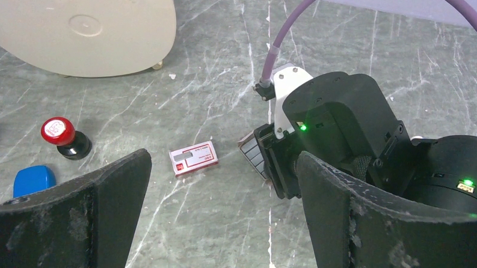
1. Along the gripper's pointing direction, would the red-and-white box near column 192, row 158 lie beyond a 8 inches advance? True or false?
false
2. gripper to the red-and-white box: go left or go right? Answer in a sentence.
With respect to the fingers, the red-and-white box is located on the left.
